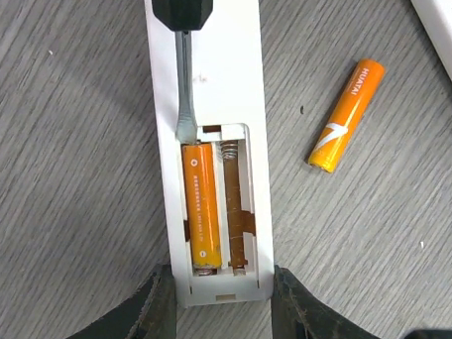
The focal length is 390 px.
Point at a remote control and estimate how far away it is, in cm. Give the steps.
Position in the image: (228, 86)
Edges: (159, 147), (266, 139)
Size in the image = sqrt((266 - 159)**2 + (147 - 139)**2) = 107 px
Physical size ~ 3.5 cm
Distance from the camera = focal length * physical size / size in the image = 390 * 3.5 / 107 = 12.8 cm
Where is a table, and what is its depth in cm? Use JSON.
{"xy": [35, 166], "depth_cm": 13.9}
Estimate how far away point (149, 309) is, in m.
0.099
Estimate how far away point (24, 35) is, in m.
0.131
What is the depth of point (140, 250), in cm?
14.9
